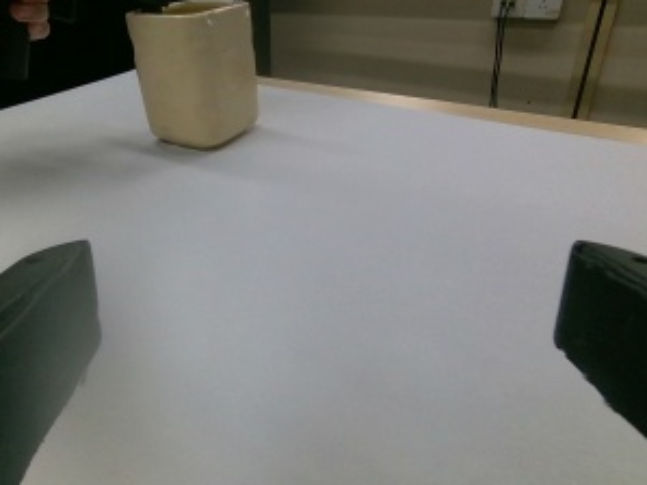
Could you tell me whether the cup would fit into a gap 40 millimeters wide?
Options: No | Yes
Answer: No
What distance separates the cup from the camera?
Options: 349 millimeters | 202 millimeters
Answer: 349 millimeters
